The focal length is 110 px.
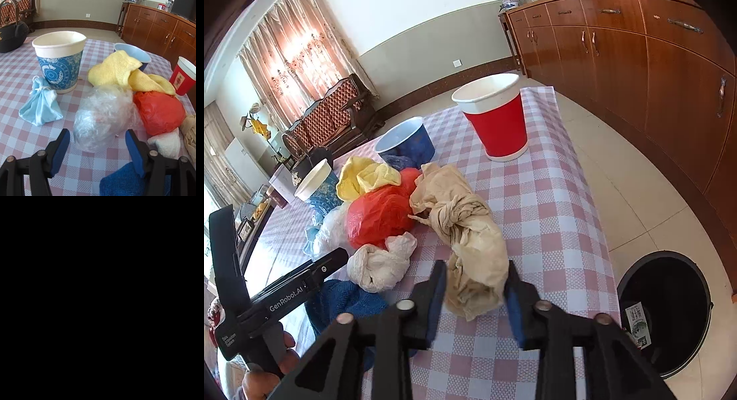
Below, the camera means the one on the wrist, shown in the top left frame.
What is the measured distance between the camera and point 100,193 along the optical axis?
65mm

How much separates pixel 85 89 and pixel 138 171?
0.494ft

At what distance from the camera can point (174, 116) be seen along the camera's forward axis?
0.113 metres

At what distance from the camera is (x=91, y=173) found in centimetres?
10.3

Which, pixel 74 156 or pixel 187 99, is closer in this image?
pixel 74 156

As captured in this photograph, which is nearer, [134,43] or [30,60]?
[30,60]

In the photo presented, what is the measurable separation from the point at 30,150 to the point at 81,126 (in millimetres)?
76

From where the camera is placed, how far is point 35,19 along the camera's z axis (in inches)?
67.64

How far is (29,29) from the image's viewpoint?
1.613 meters

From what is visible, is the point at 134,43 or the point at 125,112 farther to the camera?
the point at 134,43

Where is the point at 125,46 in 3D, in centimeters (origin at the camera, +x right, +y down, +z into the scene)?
(6.4, -12.1, 24.0)

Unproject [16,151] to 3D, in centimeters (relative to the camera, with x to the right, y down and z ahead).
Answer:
(-10.1, 6.6, 10.0)

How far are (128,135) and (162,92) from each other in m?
0.080

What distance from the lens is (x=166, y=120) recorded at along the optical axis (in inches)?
4.26

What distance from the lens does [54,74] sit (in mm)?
143

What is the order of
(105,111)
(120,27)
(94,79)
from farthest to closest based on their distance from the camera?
(120,27), (94,79), (105,111)

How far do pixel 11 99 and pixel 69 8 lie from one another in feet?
8.224

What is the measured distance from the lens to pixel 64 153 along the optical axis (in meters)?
0.087

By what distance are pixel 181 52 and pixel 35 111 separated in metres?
1.152

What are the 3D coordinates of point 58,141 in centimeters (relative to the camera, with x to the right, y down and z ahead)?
(-3.2, 3.5, 8.2)

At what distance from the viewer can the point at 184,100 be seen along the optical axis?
0.723 feet

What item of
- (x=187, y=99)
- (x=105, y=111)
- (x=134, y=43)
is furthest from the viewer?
(x=134, y=43)

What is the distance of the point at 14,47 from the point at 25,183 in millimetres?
373
